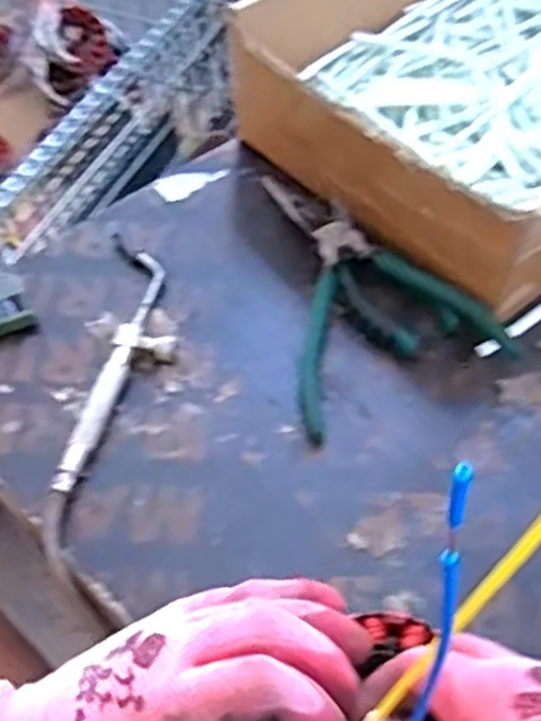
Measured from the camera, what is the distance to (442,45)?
1.914 feet

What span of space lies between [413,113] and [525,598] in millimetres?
331

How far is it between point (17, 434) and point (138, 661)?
6.85 inches

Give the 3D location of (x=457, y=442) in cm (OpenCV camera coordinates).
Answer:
(10.0, 4.4, 42.4)

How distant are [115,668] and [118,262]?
10.50 inches

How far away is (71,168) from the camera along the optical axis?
932 millimetres

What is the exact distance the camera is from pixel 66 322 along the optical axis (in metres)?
0.482

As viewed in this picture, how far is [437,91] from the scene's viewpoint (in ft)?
1.866

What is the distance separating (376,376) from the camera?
45.5 cm

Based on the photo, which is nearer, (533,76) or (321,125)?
(321,125)

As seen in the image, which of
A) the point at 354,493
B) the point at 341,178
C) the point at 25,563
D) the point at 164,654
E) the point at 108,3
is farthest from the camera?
the point at 108,3

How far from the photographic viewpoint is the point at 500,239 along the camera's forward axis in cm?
41.6

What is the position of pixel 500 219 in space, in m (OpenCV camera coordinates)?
(0.119, -0.072, 0.412)

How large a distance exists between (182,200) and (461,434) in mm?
240

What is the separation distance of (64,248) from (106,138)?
0.497 meters

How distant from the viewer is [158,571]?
38.4cm

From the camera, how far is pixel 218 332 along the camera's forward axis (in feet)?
1.546

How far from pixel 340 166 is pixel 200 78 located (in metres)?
0.657

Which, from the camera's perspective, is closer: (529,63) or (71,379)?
(71,379)

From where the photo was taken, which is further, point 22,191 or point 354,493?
point 22,191

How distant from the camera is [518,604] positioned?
37.3cm

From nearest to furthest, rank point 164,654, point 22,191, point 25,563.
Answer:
point 164,654 < point 22,191 < point 25,563

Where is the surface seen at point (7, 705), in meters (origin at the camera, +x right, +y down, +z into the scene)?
(-0.101, 0.134, 0.315)
